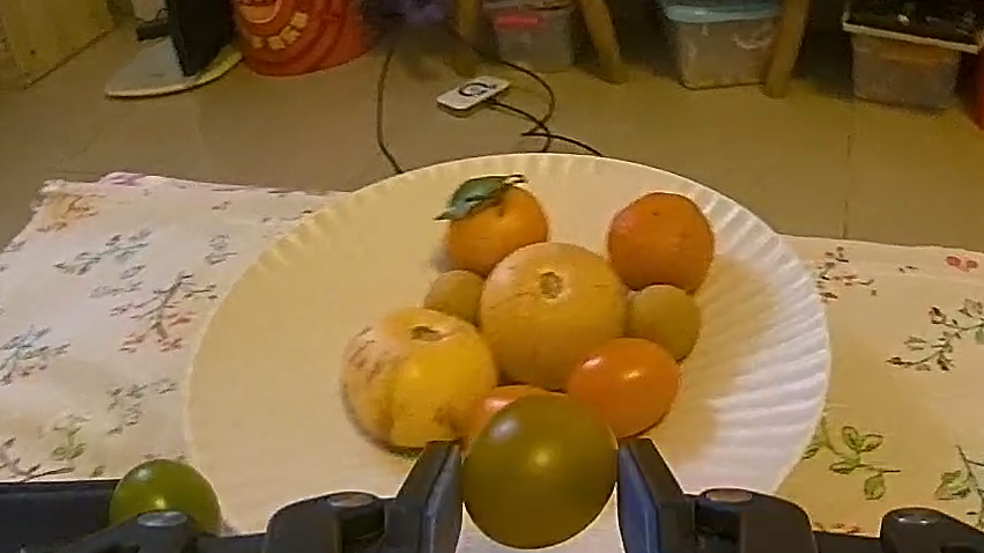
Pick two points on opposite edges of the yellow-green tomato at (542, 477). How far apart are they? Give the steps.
Actual size ~ 2.6 cm
Endpoints: (498, 411), (578, 531)
Size in the image = sqrt((578 - 498)**2 + (531 - 411)**2) = 144 px
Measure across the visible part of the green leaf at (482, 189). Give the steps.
Actual size ~ 2.8 cm
Endpoints: (439, 213), (507, 176)
Size in the image = sqrt((507 - 439)**2 + (213 - 176)**2) = 77 px
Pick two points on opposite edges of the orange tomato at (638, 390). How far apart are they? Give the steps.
Actual size ~ 2.9 cm
Endpoints: (595, 352), (665, 414)
Size in the image = sqrt((665 - 595)**2 + (414 - 352)**2) = 94 px
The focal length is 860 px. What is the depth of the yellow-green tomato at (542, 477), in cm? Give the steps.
Distance from the camera = focal length * actual size / size in the image = 860 * 2.6 / 144 = 15.5 cm
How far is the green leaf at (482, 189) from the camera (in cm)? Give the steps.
Distance from the camera = focal length * actual size / size in the image = 860 * 2.8 / 77 = 31.3 cm
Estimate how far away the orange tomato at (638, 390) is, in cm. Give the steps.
Distance from the camera = focal length * actual size / size in the image = 860 * 2.9 / 94 = 26.5 cm
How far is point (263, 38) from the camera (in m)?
1.311
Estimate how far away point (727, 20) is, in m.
1.069
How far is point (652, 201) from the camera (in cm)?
30.1
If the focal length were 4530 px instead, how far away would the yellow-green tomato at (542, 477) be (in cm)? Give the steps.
Distance from the camera = focal length * actual size / size in the image = 4530 * 2.6 / 144 = 81.8 cm
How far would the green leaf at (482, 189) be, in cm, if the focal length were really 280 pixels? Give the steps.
Distance from the camera = focal length * actual size / size in the image = 280 * 2.8 / 77 = 10.2 cm
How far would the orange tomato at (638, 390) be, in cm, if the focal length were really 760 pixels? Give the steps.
Distance from the camera = focal length * actual size / size in the image = 760 * 2.9 / 94 = 23.4 cm
